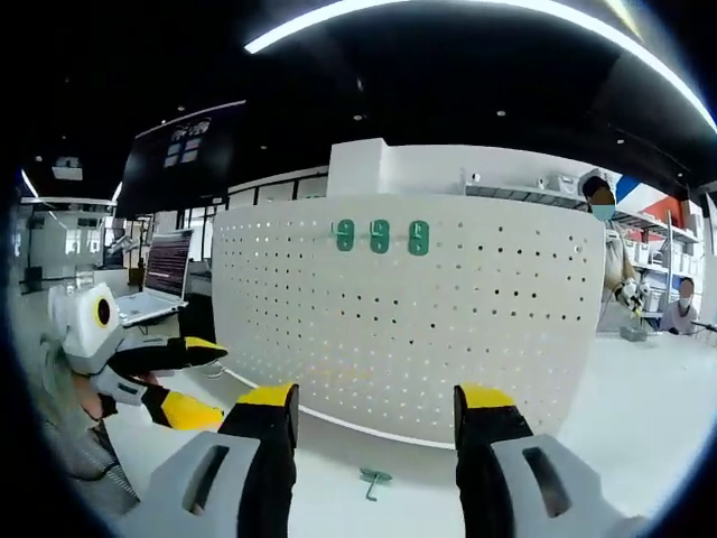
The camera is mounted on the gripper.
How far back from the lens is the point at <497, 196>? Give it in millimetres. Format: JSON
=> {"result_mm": 2163}
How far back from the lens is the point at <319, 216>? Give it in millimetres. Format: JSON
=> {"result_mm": 339}
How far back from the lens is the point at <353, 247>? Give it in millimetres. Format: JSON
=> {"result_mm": 324}
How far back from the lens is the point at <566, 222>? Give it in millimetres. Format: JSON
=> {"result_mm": 223}
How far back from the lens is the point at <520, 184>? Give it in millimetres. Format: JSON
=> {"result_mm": 2223}
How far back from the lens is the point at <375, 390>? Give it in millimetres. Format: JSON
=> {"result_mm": 326}
